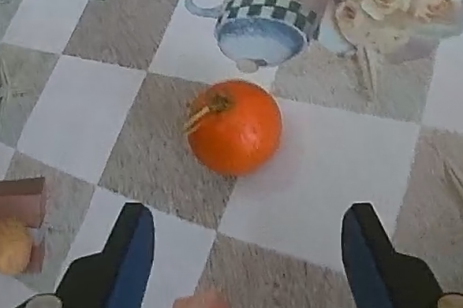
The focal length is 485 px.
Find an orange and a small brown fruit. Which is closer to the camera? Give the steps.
Orange: at (234, 127), depth ≈ 17.4 cm
Small brown fruit: at (8, 244), depth ≈ 21.1 cm
Compare the depths: 17.4 < 21.1
Closer to the camera: orange
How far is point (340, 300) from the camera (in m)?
0.16
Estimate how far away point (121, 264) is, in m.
0.09
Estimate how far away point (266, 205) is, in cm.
18.7
